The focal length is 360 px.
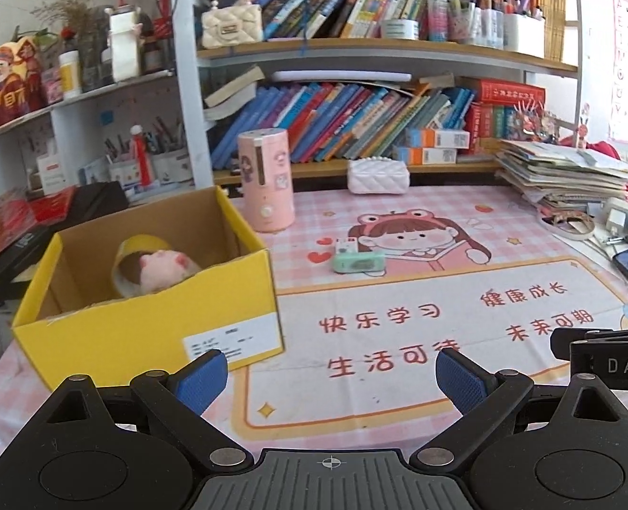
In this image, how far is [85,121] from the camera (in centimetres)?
82.1

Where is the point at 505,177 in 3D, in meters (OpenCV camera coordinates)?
(0.428, -0.178, 0.704)

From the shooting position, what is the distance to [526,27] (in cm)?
56.4

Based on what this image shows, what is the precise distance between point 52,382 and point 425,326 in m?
0.377

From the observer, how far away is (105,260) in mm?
417

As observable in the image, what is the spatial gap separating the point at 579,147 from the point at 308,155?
0.708 metres

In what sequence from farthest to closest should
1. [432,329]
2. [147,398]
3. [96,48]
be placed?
[96,48]
[432,329]
[147,398]

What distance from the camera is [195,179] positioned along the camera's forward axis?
2.401ft

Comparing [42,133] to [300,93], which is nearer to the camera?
[300,93]

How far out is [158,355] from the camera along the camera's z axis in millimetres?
278

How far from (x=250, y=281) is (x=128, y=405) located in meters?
0.211

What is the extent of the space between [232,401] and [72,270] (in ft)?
0.970

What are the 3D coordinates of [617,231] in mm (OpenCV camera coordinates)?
(562, -50, 480)

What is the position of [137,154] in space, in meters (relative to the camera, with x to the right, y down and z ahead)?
(-0.391, -0.223, 0.692)

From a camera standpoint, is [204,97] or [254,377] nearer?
[254,377]

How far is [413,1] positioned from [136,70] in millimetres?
612

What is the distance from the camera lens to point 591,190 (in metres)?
0.550

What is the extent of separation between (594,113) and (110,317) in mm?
1493

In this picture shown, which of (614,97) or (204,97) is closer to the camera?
(204,97)

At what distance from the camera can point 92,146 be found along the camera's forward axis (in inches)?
34.01

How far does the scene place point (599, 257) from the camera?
448 mm

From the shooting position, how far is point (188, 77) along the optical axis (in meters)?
0.627

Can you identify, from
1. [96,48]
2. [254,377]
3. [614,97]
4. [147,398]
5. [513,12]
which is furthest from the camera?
[614,97]
